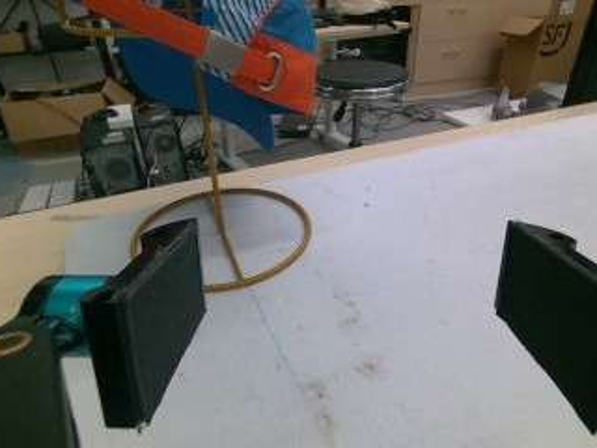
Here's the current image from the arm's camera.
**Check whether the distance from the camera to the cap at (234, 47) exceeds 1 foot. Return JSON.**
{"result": false}

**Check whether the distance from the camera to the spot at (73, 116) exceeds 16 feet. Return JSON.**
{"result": false}

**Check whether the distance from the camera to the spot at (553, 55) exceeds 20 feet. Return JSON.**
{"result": false}

